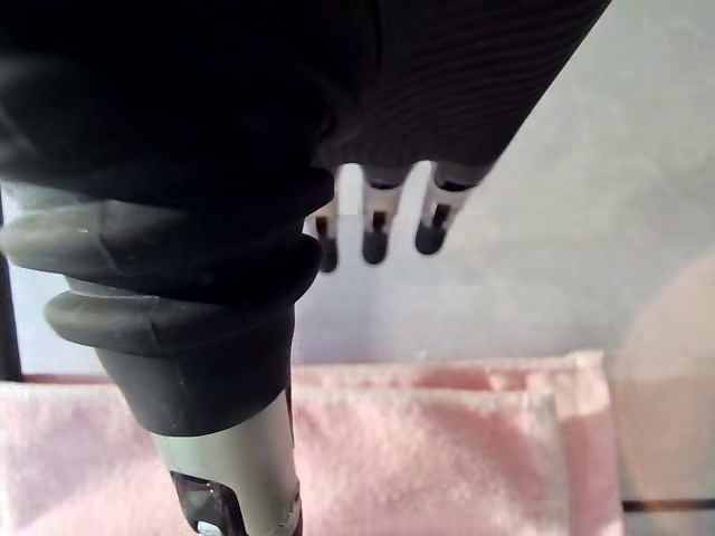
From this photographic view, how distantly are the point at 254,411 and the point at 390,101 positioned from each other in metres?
0.072

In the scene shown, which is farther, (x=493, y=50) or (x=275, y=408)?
(x=275, y=408)

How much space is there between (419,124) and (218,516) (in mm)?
107

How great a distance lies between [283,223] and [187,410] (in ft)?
0.143

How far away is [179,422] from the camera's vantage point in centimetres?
7.1

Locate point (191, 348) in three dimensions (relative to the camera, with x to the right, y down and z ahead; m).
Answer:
(-0.027, 0.012, 0.060)

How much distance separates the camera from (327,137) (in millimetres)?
66

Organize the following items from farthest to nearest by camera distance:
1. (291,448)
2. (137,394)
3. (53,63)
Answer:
(291,448) > (137,394) > (53,63)

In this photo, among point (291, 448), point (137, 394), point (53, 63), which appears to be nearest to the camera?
point (53, 63)

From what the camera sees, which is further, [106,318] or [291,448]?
[291,448]

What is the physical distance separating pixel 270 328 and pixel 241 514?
56 mm

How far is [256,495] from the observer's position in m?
0.087

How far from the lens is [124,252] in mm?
48

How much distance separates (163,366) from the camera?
0.205ft

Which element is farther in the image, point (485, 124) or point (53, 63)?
point (485, 124)

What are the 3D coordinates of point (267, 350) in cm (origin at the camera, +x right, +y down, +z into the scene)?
(-1.6, 1.4, 7.1)

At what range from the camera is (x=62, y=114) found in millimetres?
39

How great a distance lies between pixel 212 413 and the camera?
7.1 cm

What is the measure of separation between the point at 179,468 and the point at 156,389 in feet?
0.086

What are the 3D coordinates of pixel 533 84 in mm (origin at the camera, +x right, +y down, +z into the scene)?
(37, -39, 66)

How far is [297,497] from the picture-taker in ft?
0.345

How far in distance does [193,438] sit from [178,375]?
0.019 m

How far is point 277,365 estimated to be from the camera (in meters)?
0.075
